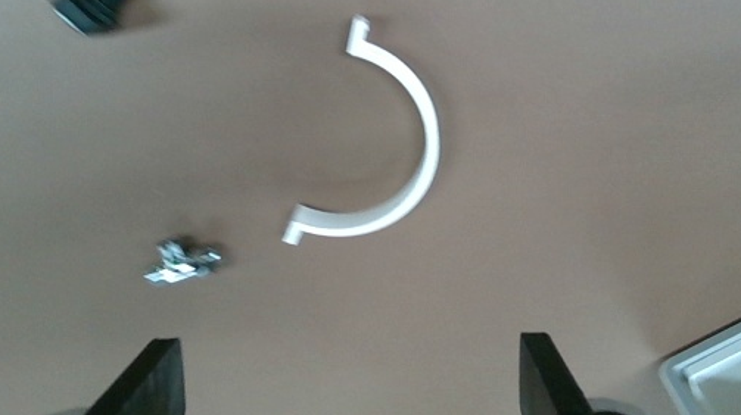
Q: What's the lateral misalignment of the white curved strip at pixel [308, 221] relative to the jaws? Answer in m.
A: With respect to the gripper tips, the lateral displacement of the white curved strip at pixel [308, 221] is 0.058 metres to the left.
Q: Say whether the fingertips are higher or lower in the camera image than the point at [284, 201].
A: In the camera image, the fingertips appear lower than the point at [284, 201].
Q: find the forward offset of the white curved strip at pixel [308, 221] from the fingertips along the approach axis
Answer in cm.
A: Along where the gripper points, the separation between its tips and the white curved strip at pixel [308, 221] is 30.7 centimetres.
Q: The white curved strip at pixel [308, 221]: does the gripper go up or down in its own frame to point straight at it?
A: In the tool frame, pointing straight at the white curved strip at pixel [308, 221] requires the gripper to move down.
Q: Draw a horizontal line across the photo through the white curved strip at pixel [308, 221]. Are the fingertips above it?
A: No.
